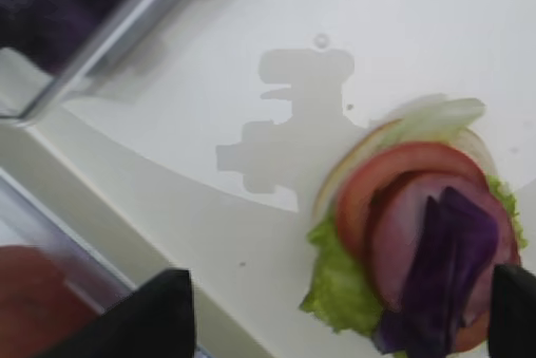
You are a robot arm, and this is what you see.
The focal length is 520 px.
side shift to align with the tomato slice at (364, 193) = Right: 1.0 cm.
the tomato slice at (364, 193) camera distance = 19.5 cm.
